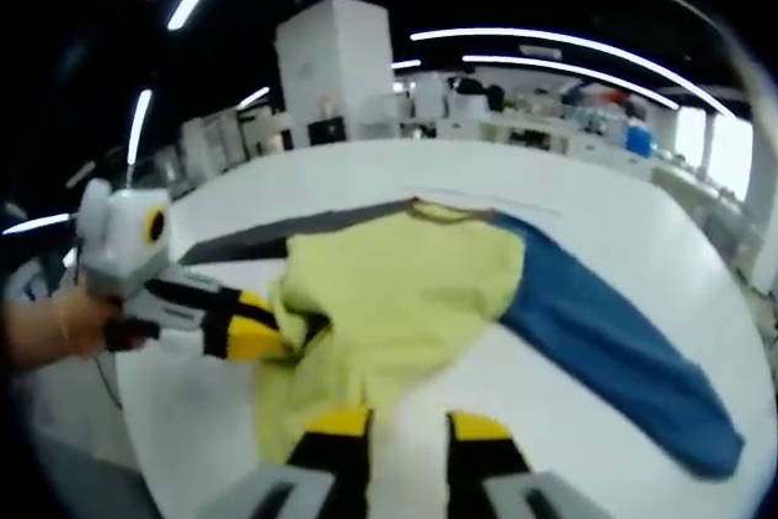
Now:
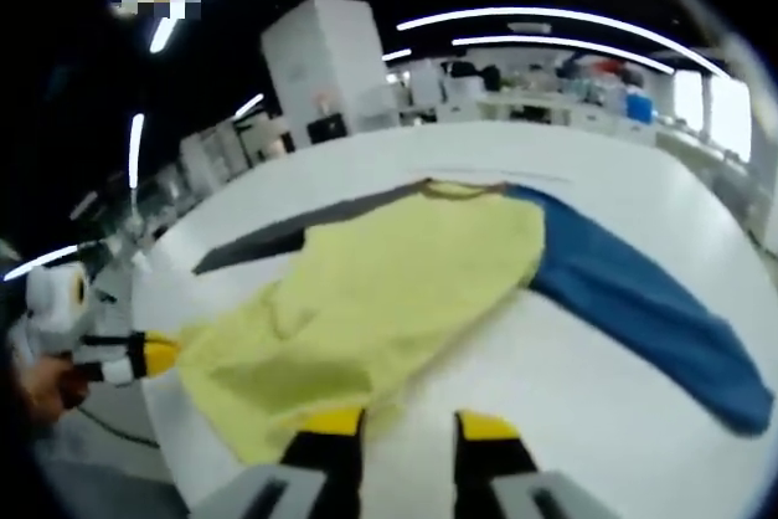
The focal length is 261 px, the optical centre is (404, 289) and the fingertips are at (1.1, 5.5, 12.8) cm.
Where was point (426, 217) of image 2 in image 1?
[408, 238]
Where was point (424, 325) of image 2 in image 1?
[405, 345]
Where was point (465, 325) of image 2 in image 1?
[443, 350]
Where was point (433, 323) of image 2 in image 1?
[413, 344]
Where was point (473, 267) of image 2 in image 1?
[447, 295]
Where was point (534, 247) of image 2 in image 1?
[511, 279]
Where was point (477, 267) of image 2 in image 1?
[450, 295]
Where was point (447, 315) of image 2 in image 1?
[426, 338]
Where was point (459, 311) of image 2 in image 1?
[438, 334]
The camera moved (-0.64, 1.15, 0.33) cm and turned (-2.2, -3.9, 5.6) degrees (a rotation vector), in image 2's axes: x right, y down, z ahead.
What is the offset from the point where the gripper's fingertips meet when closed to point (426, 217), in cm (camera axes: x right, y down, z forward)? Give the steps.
In image 1: (408, 238)
Lens distortion: small
Corrected for the turn = (408, 238) rotated by (2.2, 3.9, -5.6) degrees = (420, 226)
Parallax in y = 226 − 217 = 9 px, too small to triangulate
Estimated depth ≈ 30.6 cm
Right of the camera ≈ 2.6 cm
Down from the camera ≈ -8.7 cm
From the fingertips = (right, down, depth) − fingertips = (2.6, -8.7, 30.6) − (1.1, 5.5, 12.8) = (1.5, -14.2, 17.8) cm
Is that point where the fingertips would close? no
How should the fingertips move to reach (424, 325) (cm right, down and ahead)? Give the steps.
In image 1: (405, 345)
Lens distortion: small
Corrected for the turn = (405, 345) rotated by (2.2, 3.9, -5.6) degrees = (428, 334)
Parallax in y = 334 − 325 = 9 px, too small to triangulate
Estimated depth ≈ 17.4 cm
Right of the camera = (x − centre x) × depth / focal length = (424 − 404) × 17.4 / 261 = 1.3 cm
Down from the camera = (y − centre y) × depth / focal length = (325 − 289) × 17.4 / 261 = 2.4 cm
From the fingertips = (right, down, depth) − fingertips = (1.3, 2.4, 17.4) − (1.1, 5.5, 12.8) = (0.2, -3.1, 4.6) cm
Is that point where the fingertips would close? no
